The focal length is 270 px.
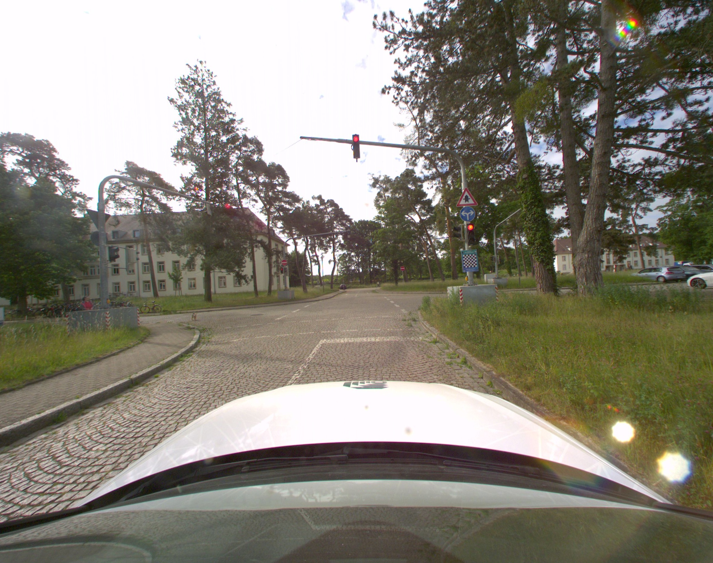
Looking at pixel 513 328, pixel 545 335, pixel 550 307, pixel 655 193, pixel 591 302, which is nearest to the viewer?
pixel 545 335

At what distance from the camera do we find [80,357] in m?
6.12

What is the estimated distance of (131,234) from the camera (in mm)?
52269

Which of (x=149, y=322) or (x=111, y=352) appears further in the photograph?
(x=149, y=322)

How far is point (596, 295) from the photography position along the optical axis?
7355 millimetres

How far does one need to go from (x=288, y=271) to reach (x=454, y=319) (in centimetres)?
2305

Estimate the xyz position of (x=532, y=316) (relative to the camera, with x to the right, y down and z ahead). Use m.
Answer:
(4.48, 0.94, 7.01)

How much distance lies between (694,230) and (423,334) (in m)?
109

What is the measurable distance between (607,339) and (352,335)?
5.62 m

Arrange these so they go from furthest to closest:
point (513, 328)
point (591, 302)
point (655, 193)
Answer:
point (655, 193), point (591, 302), point (513, 328)

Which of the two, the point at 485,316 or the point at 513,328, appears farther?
the point at 485,316

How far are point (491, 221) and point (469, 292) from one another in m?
34.0

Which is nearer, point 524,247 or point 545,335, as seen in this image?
point 545,335

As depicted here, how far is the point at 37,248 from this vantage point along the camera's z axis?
21.9 metres

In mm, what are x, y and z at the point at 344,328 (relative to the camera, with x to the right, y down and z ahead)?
(-566, 1596, 8967)

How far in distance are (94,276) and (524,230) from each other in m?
70.7

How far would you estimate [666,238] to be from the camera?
258 ft

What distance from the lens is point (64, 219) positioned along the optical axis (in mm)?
22703

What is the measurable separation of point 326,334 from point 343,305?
33.9ft

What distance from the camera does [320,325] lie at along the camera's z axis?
390 inches

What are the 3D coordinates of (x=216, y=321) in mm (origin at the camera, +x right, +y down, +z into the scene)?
(-7550, 2140, 13915)

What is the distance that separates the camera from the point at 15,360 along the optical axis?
519 cm

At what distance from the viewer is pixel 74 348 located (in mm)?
6651
